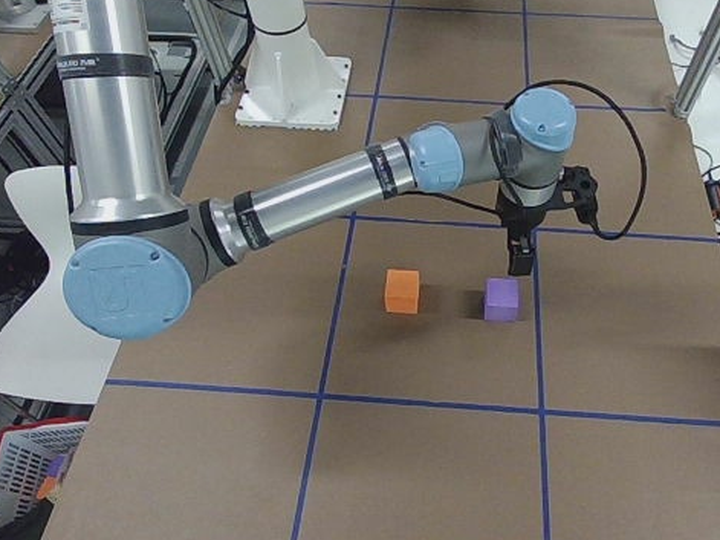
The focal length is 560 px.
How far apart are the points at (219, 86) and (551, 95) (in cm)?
105.4
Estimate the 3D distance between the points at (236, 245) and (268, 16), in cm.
69.9
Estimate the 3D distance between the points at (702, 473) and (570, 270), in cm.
43.3
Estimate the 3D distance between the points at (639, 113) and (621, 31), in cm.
33.8
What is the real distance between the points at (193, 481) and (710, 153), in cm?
142.0
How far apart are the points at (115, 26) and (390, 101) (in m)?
0.949
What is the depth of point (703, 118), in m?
1.583
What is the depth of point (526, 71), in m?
1.548
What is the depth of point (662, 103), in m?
1.454
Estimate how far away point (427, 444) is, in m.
0.972
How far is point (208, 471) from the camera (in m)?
0.946
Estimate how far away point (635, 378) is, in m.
1.041
